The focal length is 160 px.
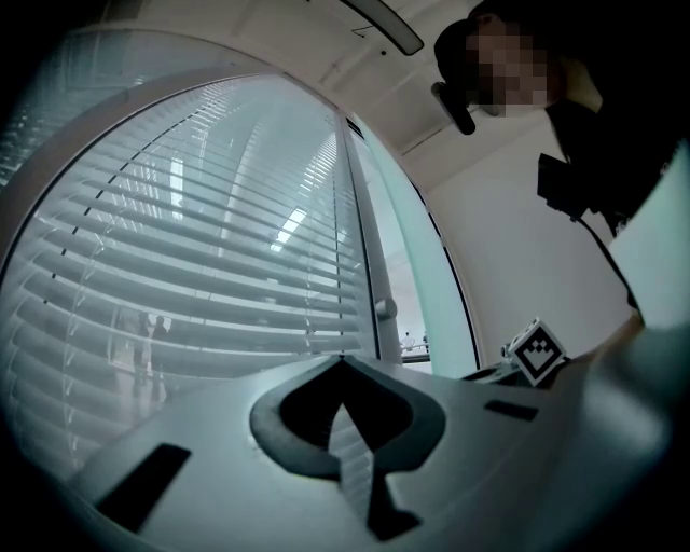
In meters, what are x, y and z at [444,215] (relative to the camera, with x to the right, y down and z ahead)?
(0.901, -0.555, 1.292)

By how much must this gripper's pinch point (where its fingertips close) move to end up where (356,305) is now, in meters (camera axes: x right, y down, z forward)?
(0.006, -0.017, 0.089)

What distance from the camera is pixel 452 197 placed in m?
1.260

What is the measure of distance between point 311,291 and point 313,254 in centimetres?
4.6

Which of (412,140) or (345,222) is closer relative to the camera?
(345,222)

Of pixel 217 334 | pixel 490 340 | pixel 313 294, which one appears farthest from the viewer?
pixel 490 340

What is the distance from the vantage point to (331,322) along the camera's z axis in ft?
0.552

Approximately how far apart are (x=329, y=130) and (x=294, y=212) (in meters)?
0.435

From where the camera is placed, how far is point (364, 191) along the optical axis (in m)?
0.347

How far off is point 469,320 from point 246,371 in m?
1.059

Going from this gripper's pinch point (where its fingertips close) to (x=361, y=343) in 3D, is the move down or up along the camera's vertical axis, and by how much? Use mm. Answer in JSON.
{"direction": "down", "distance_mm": 25}

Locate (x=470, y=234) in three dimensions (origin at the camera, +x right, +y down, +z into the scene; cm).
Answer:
(100.6, -33.5, 109.9)

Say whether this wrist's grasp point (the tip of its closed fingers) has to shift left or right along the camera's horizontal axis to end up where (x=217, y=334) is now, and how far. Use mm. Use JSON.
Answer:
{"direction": "left", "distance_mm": 116}

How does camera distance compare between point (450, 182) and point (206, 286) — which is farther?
point (450, 182)

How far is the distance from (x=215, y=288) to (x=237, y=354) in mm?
58

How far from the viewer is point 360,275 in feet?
0.739

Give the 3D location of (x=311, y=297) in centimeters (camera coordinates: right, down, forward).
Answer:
(-3.6, 2.2, 16.7)

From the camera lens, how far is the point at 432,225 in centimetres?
106.3

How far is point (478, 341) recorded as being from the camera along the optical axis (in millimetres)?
759

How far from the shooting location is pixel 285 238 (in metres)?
0.171

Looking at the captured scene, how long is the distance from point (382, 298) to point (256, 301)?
161 millimetres

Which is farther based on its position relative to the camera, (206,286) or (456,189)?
(456,189)

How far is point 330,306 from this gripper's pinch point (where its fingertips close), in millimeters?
73

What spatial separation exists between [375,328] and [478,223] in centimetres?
142.7

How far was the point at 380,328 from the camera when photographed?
0.198 meters

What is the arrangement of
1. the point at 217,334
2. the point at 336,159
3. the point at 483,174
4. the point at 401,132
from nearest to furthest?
1. the point at 217,334
2. the point at 336,159
3. the point at 483,174
4. the point at 401,132

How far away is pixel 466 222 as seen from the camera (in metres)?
1.140
